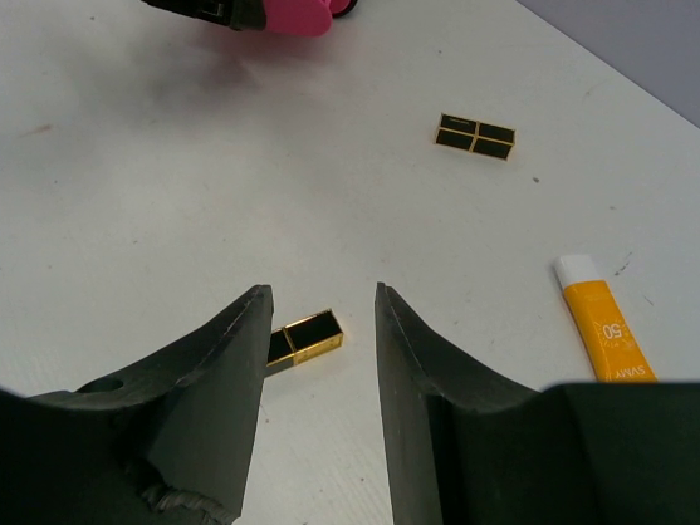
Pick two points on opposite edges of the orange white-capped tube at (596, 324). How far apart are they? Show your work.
Actual size ~ 3.4 cm
Opposite edges: (580, 333), (620, 312)
Size in pixels = sqrt((620 - 580)**2 + (333 - 312)**2) = 45 px
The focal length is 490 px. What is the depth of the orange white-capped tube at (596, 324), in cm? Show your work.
Distance from the camera = focal length * actual size / size in pixels = 490 * 3.4 / 45 = 37.0 cm
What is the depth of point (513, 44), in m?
0.595
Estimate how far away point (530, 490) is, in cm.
3.9
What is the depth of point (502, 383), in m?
0.079
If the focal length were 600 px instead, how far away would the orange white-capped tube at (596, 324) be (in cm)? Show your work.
Distance from the camera = focal length * actual size / size in pixels = 600 * 3.4 / 45 = 45.3 cm
